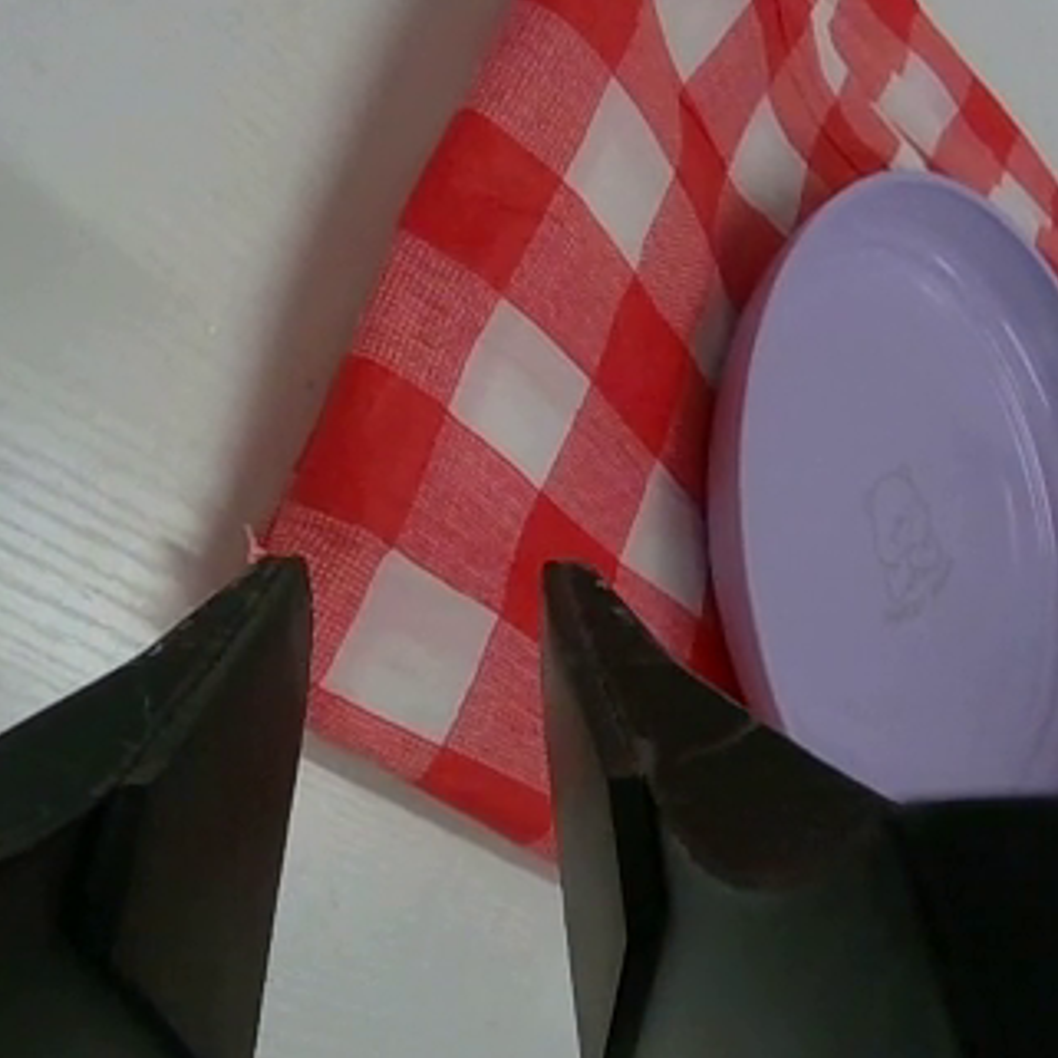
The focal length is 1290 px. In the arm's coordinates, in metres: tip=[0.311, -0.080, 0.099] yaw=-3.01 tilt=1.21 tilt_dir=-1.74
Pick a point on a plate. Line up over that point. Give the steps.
Plate: at (927, 529)
Spot straight below the gripper: (112, 637)
Error right in the image ~ 0.238 m
Error up in the image ~ 0.040 m
Image right, in the arm's axes = (cos(yaw), sin(yaw)) = (cos(-3.01), sin(-3.01)) = (-0.991, -0.131)
Image up, in the arm's axes = (-sin(yaw), cos(yaw)) = (0.131, -0.991)
Move = error right * image right + error up * image up = 0.238 * (-0.991, -0.131) + 0.040 * (0.131, -0.991) = (-0.231, -0.071) m
New position = tip + move = (0.311, -0.080) + (-0.231, -0.071) = (0.080, -0.151) m
Distance to move = sqrt((-0.231)**2 + (-0.071)**2) = 0.242 m
Already lined up (within 0.02 m)? 0.242 >= 0.02, so no
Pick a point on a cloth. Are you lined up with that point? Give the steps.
Cloth: at (716, 51)
Spot straight below the gripper: (112, 637)
Error right in the image ~ 0.127 m
Error up in the image ~ 0.142 m
Image right, in the arm's axes = (cos(yaw), sin(yaw)) = (cos(-3.01), sin(-3.01)) = (-0.991, -0.131)
Image up, in the arm's axes = (-sin(yaw), cos(yaw)) = (0.131, -0.991)
Move = error right * image right + error up * image up = 0.127 * (-0.991, -0.131) + 0.142 * (0.131, -0.991) = (-0.107, -0.157) m
New position = tip + move = (0.311, -0.080) + (-0.107, -0.157) = (0.204, -0.237) m
Distance to move = sqrt((-0.107)**2 + (-0.157)**2) = 0.190 m
Lined up (within 0.02 m)? 0.190 >= 0.02, so no
